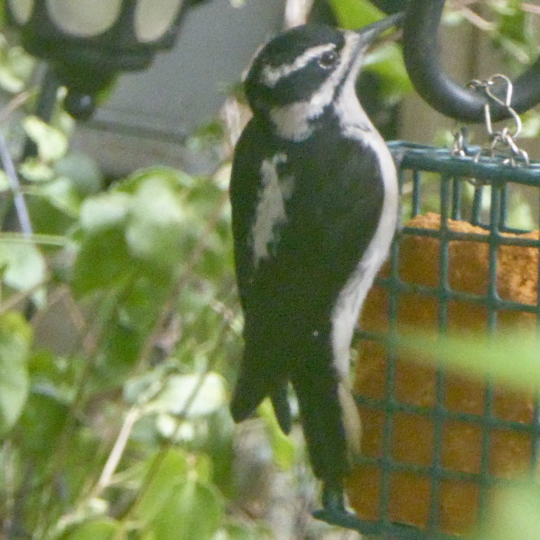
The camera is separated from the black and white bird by 49 centimetres.
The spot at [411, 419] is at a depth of 56 centimetres.
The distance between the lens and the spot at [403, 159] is 52 centimetres.
